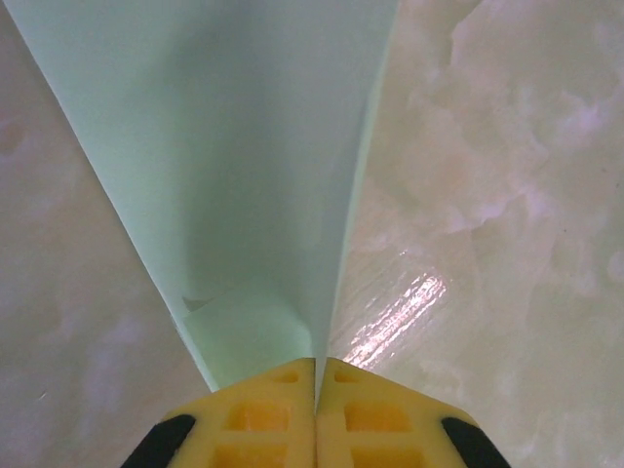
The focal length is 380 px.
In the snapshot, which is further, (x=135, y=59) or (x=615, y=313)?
(x=615, y=313)

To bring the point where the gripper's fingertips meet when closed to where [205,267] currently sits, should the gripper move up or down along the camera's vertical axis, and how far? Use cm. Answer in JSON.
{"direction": "up", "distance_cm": 2.2}

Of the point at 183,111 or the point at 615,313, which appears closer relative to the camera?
the point at 183,111

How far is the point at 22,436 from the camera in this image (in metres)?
0.083

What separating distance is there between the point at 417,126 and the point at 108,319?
95 mm

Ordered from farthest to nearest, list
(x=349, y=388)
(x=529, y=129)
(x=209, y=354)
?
(x=529, y=129) > (x=209, y=354) > (x=349, y=388)

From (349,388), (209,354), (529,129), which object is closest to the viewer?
(349,388)

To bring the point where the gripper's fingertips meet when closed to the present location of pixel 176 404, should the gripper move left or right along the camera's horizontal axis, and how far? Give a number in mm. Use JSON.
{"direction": "left", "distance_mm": 34}

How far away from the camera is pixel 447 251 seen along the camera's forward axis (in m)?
0.113

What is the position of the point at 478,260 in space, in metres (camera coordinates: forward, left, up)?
(0.116, -0.051, -0.008)

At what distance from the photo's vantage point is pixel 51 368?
3.34 inches

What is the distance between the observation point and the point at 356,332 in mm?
105

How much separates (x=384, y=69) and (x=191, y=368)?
0.094 m

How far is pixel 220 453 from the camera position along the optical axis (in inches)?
2.29

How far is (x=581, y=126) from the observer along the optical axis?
0.419ft

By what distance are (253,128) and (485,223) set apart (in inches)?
2.94

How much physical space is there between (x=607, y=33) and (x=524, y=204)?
0.227ft

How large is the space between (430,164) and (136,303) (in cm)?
8.7

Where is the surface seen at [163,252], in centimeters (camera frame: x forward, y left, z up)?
(9.1, 3.5, -0.4)

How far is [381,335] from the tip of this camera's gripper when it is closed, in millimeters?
22

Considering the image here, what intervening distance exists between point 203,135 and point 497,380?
112mm

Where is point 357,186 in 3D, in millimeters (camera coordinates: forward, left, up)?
(105, -12, 13)

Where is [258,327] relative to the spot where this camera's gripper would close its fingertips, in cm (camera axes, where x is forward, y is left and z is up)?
(0.1, 1.4, 0.6)

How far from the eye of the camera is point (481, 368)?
0.383ft

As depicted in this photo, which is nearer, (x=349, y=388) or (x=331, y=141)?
(x=349, y=388)

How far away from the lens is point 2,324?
8.2 cm

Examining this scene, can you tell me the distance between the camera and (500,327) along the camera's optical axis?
0.119 meters
